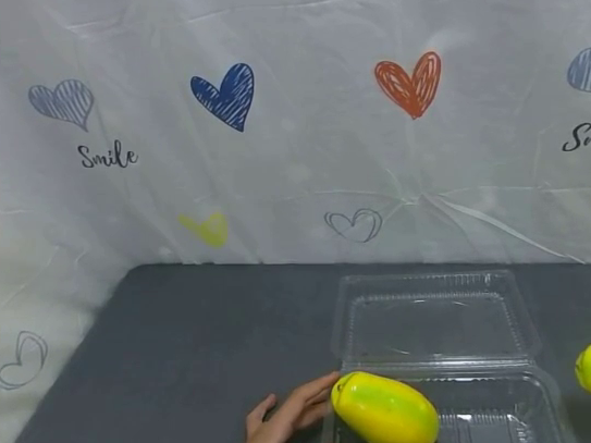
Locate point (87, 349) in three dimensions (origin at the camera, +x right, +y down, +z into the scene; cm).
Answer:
(-27.1, 18.5, 71.9)

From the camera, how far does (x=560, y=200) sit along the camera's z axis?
0.614m

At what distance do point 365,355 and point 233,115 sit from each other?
34.4cm

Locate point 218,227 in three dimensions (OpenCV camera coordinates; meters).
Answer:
(-0.109, 0.008, 0.752)

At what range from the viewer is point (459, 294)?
0.664 metres

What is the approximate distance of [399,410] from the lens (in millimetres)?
481

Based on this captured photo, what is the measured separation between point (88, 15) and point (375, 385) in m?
0.497

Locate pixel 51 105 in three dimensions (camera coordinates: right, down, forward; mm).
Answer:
(-284, -153, 625)

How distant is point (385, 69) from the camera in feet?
1.724

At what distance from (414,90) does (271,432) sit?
40.6 cm

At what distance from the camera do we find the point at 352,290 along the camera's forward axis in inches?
28.02

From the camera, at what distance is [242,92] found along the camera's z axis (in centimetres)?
56.8

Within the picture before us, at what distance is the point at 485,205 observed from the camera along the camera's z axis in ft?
2.118

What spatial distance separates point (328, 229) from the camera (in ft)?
2.379

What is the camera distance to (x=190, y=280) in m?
0.804
